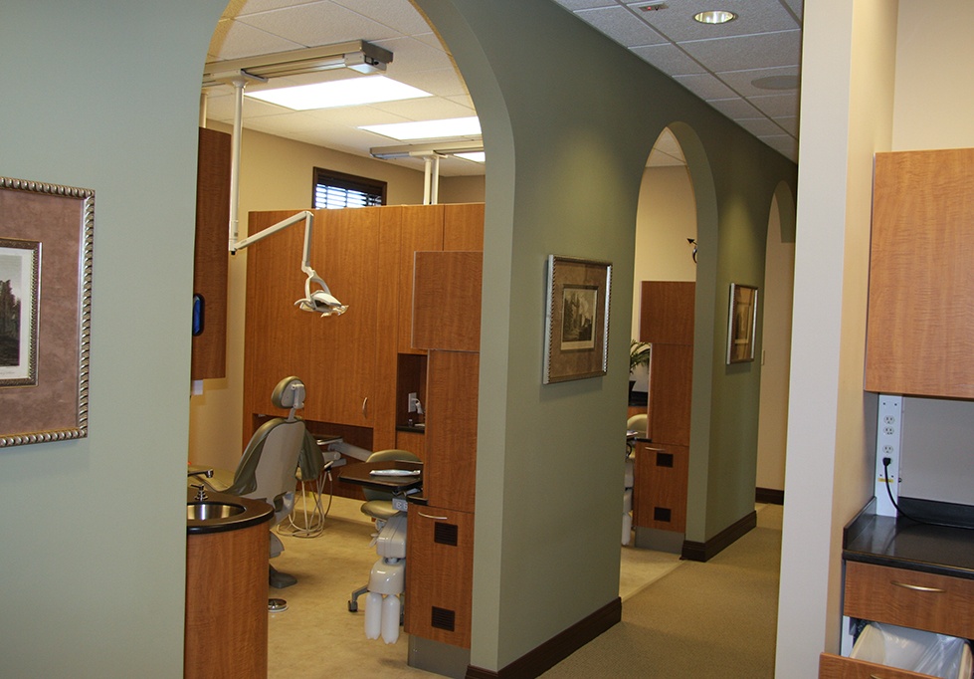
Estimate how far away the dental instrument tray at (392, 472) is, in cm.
430.1
